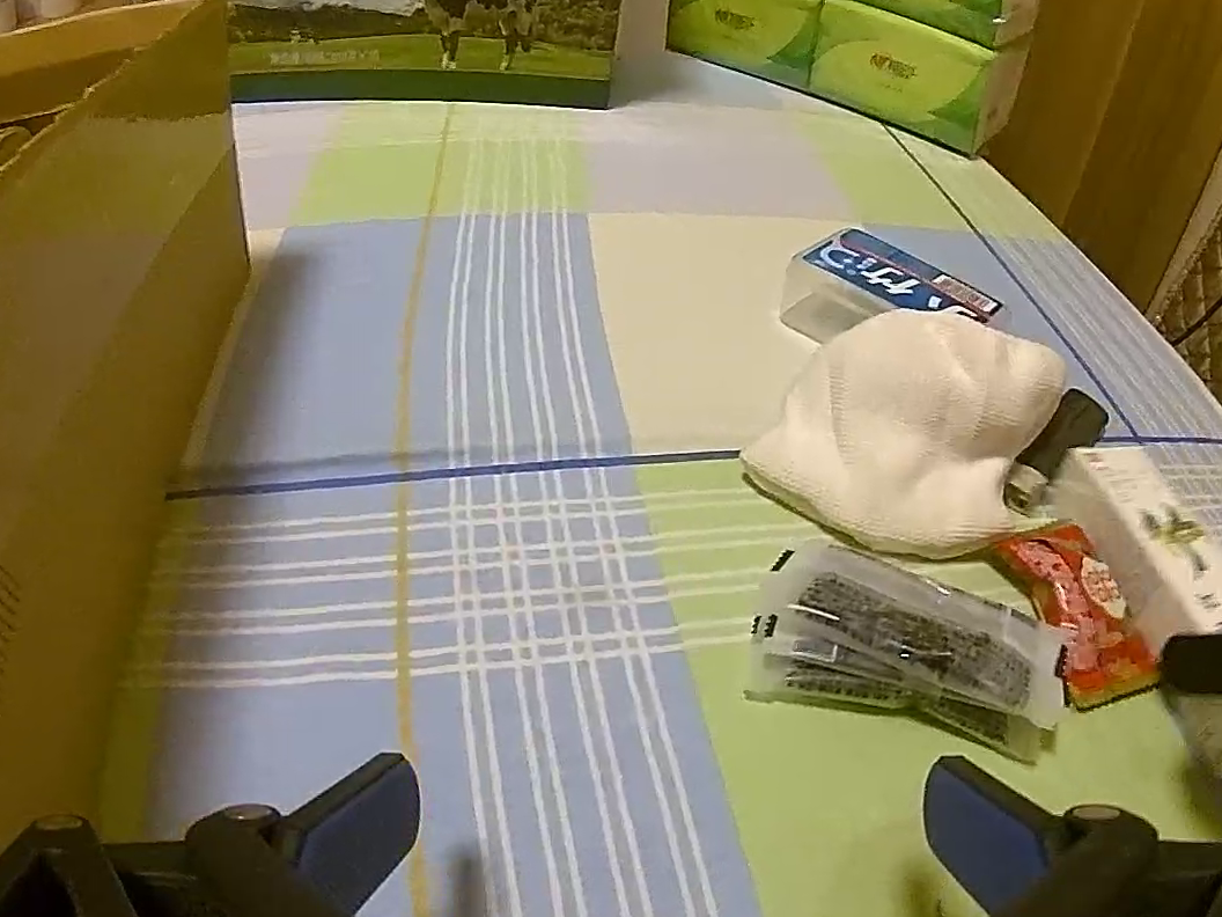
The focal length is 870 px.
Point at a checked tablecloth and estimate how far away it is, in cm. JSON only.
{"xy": [523, 513], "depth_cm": 26.1}
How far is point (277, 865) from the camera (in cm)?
8.1
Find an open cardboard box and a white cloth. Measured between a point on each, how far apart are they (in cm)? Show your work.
Open cardboard box: at (2, 373), depth ≈ 13.3 cm
White cloth: at (919, 440), depth ≈ 26.4 cm
Offset in the image plane ≈ 21.3 cm
Depth offset = 26.4 − 13.3 = 13.1 cm
Straight-line distance = √(offset in the image plane² + depth offset²) = √(21.3² + 13.1²) = 25.0 cm
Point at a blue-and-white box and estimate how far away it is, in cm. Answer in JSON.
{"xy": [883, 279], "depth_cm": 32.4}
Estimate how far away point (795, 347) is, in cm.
34.0
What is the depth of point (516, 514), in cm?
26.0
